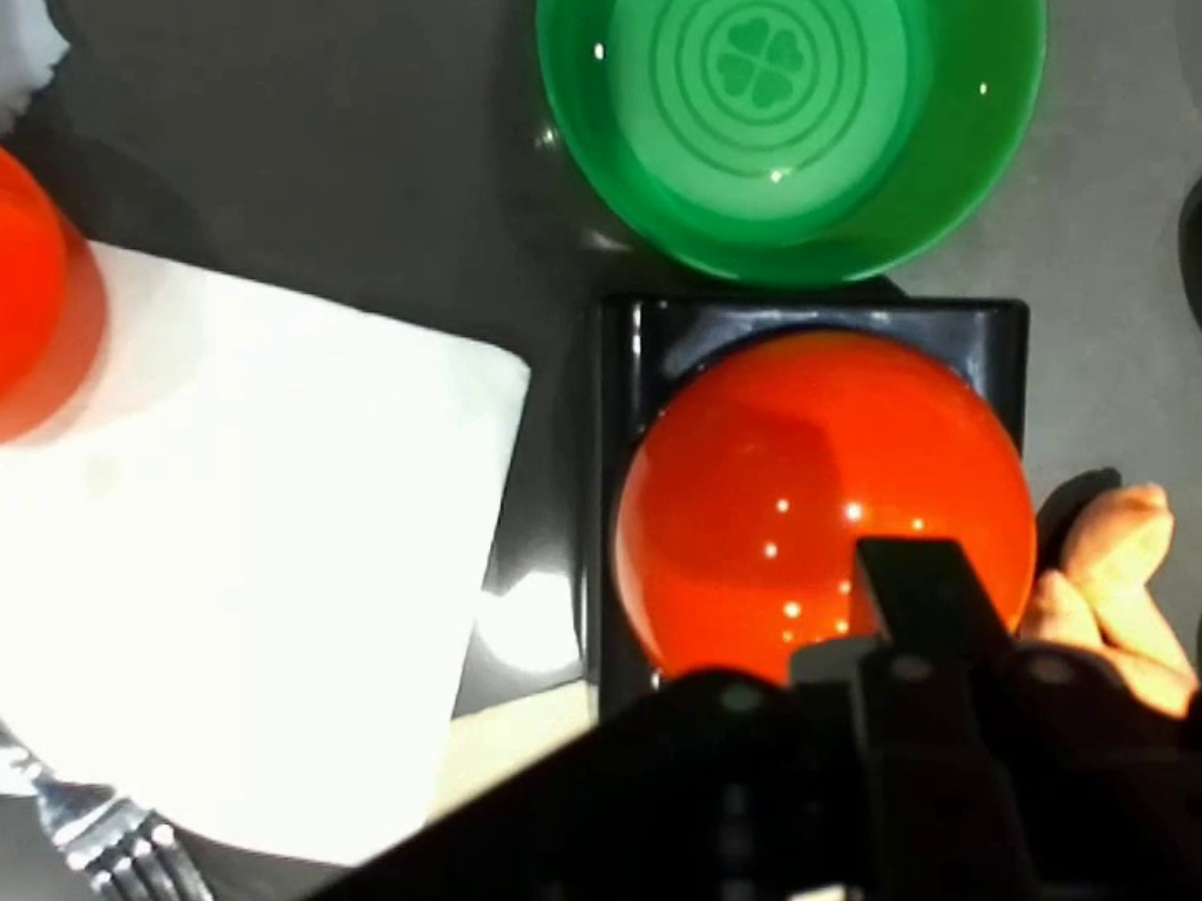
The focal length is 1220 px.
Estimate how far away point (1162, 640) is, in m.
0.345
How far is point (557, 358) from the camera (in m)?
0.334
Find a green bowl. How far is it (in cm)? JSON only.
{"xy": [788, 39], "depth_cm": 32.3}
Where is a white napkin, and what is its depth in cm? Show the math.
Location: (183, 571)
Opposite edges: (103, 778), (230, 277)
Span in the image = √((230 - 103)² + (778 - 277)²) = 517 px
Real span ≈ 14.1 cm
Distance from the camera = focal length · real span / span in the image = 1220 · 14.1 / 517 = 33.3 cm
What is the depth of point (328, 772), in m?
0.342
